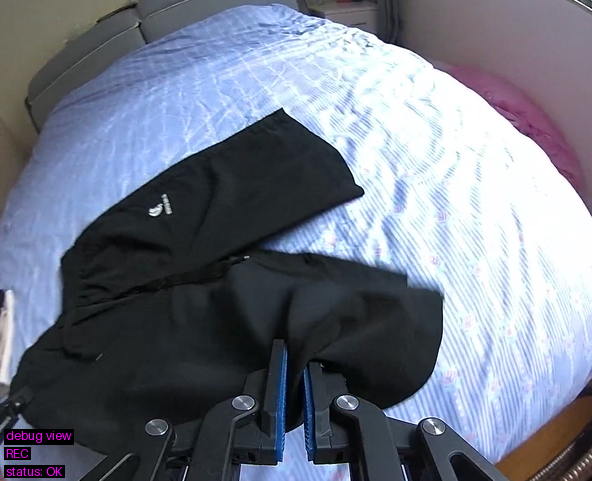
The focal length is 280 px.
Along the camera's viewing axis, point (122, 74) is 38.4 inches out.
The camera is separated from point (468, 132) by 16.7 inches.
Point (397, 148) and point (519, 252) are 9.5 inches apart.
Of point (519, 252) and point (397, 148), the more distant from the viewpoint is point (397, 148).
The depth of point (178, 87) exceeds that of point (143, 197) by 10.6 inches.
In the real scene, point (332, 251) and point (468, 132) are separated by 14.0 inches, point to point.
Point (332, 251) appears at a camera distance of 13.5 inches.
